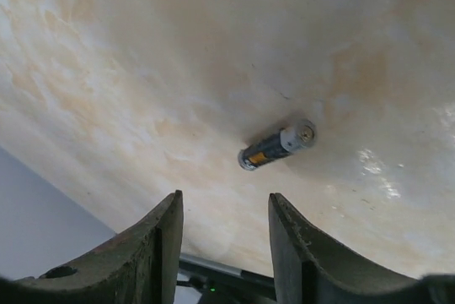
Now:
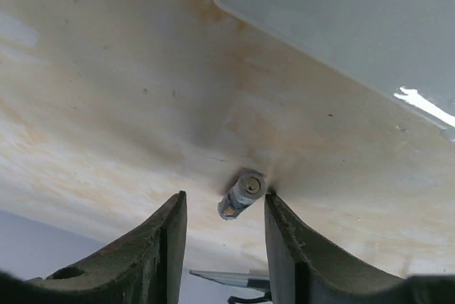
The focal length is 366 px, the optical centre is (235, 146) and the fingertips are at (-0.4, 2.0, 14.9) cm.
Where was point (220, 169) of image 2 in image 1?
[273, 109]
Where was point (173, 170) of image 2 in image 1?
[217, 98]
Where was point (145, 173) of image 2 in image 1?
[175, 95]
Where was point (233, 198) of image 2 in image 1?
[276, 142]
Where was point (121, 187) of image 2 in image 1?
[131, 106]
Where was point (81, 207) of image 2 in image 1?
[54, 120]
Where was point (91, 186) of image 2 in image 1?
[93, 94]
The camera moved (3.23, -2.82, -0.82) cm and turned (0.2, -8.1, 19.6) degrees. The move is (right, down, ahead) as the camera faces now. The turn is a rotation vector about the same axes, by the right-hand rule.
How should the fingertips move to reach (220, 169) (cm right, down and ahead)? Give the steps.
Match in image 1: (273, 109)
Lens distortion: small
With the camera's turn undone = (273, 109) rotated by (-0.2, 8.1, -19.6) degrees = (310, 90)
Disparity in x = 310 − 220 = 90 px
Pixels from centre = 310 − 235 = 75 px
Depth = (focal length × move right − pixels from centre × move ahead) / disparity = (366 × 3.23 − 75 × (-0.82)) / 90 = (1182.18 − (-61.5)) / 90 = 1243.68 / 90 = 13.8 cm
Right of the camera = (x − centre x) × depth / focal length = (220 − 235) × 13.8 / 366 = -0.6 cm
Down from the camera = (y − centre y) × depth / focal length = (169 − 146) × 13.8 / 366 = 0.9 cm
Offset = (right, down, depth) − fingertips = (-0.6, 0.9, 13.8) − (-0.4, 2.0, 14.9) = (-0.2, -1.1, -1.1) cm
Between the fingers? maybe
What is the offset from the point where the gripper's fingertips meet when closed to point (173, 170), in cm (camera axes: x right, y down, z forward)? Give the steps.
Match in image 1: (217, 98)
Lens distortion: small
With the camera's turn undone = (217, 98) rotated by (-0.2, 8.1, -19.6) degrees = (253, 99)
Disparity in x = 253 − 173 = 80 px
Pixels from centre = 253 − 235 = 18 px
Depth = (focal length × move right − pixels from centre × move ahead) / disparity = (366 × 3.23 − 18 × (-0.82)) / 80 = (1182.18 − (-14.76)) / 80 = 1196.94 / 80 = 15.0 cm
Right of the camera = (x − centre x) × depth / focal length = (173 − 235) × 15.0 / 366 = -2.5 cm
Down from the camera = (y − centre y) × depth / focal length = (170 − 146) × 15.0 / 366 = 1.0 cm
Offset = (right, down, depth) − fingertips = (-2.5, 1.0, 15.0) − (-0.4, 2.0, 14.9) = (-2.1, -1.0, 0.1) cm
Between the fingers? maybe
